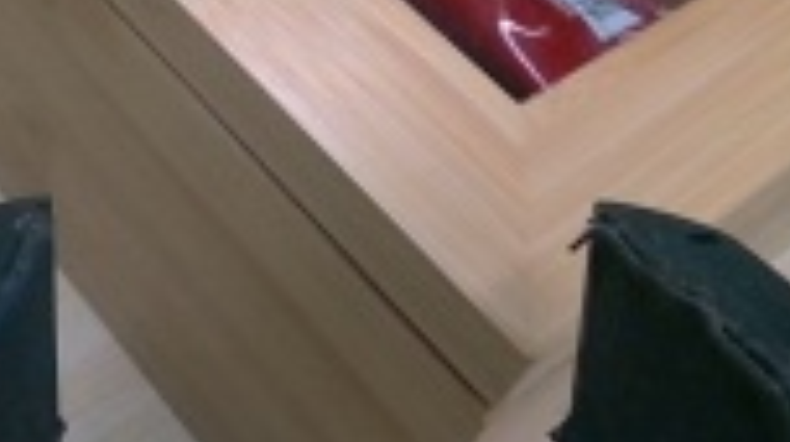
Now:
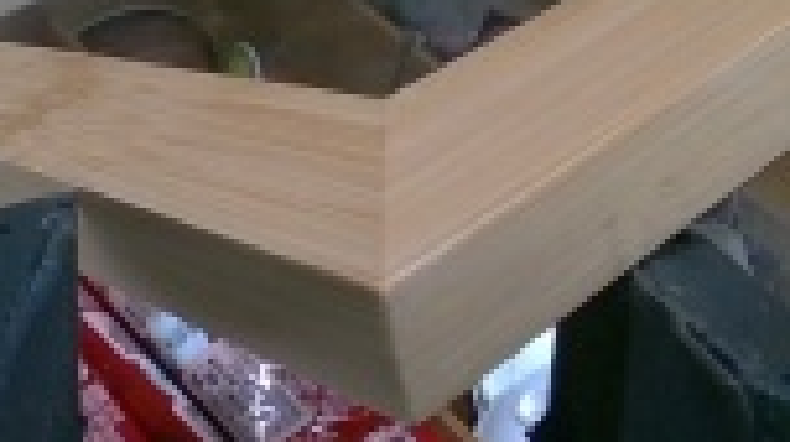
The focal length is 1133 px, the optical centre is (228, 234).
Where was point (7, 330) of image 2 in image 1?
on the gripper
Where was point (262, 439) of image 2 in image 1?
out of view
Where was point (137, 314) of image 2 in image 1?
out of view
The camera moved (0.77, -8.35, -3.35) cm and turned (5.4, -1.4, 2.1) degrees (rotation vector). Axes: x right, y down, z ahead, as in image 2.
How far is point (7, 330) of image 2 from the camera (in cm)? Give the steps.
In image 1: it moves with the camera, so can't triangulate
Estimated depth ~ 7.9 cm
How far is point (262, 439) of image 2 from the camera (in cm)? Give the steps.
In image 1: out of view, so can't triangulate
Estimated depth ~ 20.3 cm
